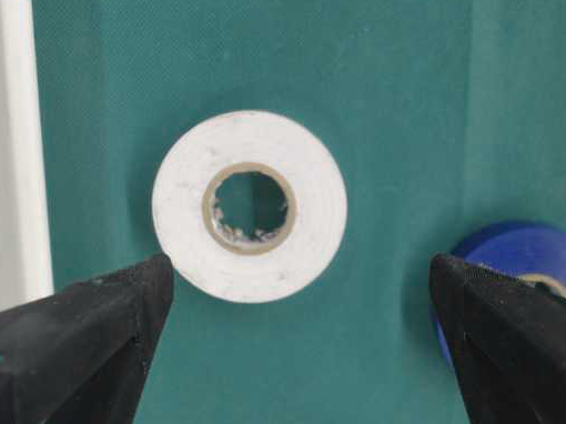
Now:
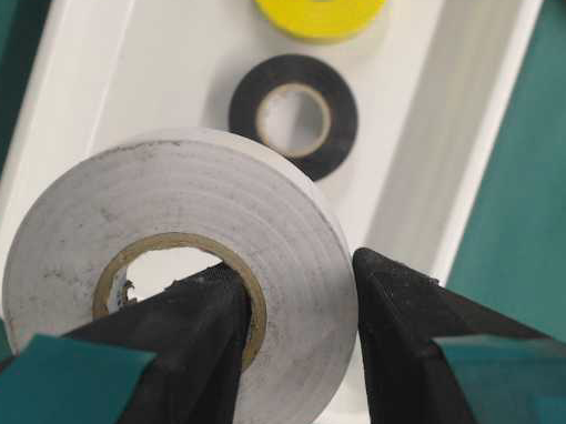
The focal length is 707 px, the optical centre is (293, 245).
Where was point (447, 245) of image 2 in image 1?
[24, 149]
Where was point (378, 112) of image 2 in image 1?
out of view
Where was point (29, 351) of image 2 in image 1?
on the gripper
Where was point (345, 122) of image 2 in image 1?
out of view
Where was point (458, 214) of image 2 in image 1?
[21, 102]
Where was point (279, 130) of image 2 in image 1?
out of view
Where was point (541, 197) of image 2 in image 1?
[176, 40]
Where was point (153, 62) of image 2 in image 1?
out of view
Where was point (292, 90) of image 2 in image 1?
out of view
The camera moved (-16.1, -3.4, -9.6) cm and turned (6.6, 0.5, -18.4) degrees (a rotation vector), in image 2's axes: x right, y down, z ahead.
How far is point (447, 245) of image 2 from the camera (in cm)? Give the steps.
In image 1: (24, 149)
Lens distortion: small
Corrected for the turn = (24, 149) rotated by (-6.6, -0.5, 18.4) degrees = (52, 150)
Parallax in x = 52 - 447 = -395 px
Pixels from centre = 52 - 293 = -241 px
Depth = (focal length · move right - pixels from centre · move ahead) / parallax = (707 · (-16.1) - (-241) · (-9.6)) / (-395) = (-11382.7 - 2313.6) / (-395) = -13696.3 / (-395) = 34.7 cm
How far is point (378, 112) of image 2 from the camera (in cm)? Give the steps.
In image 1: out of view, so can't triangulate
Depth by eye ≈ 38.2 cm
